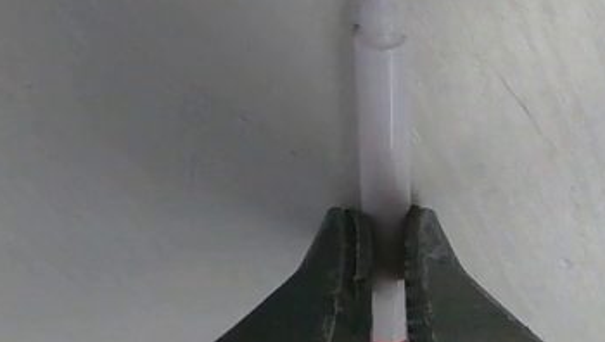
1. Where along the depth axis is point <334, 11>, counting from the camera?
About 129 millimetres.
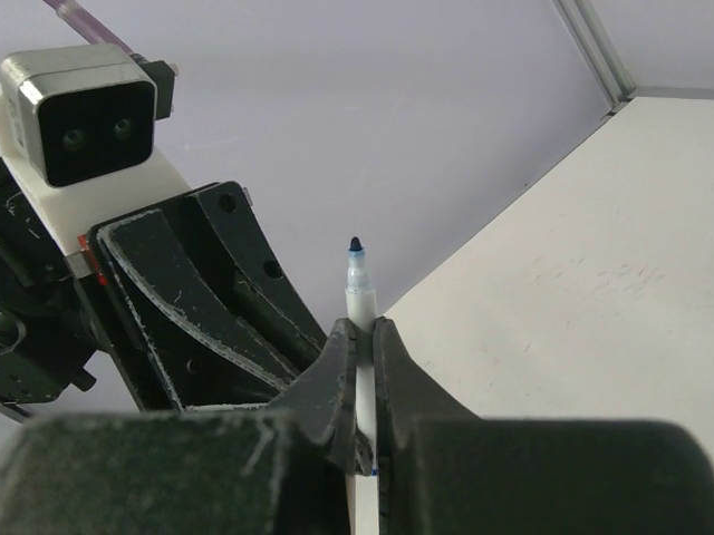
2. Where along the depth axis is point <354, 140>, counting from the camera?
About 686 millimetres.
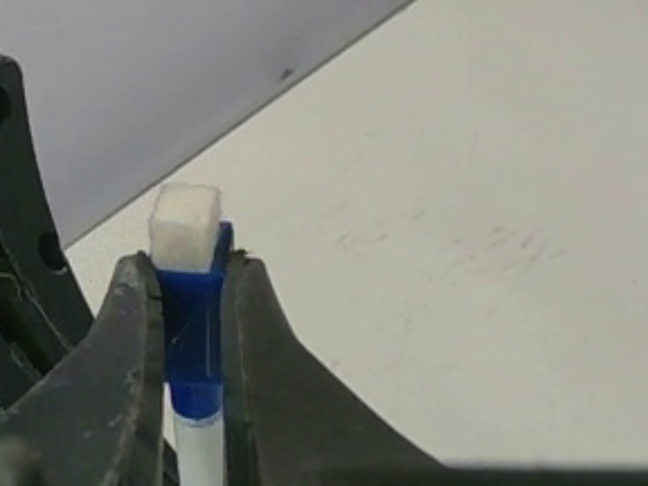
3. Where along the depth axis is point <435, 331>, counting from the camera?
About 524 millimetres.
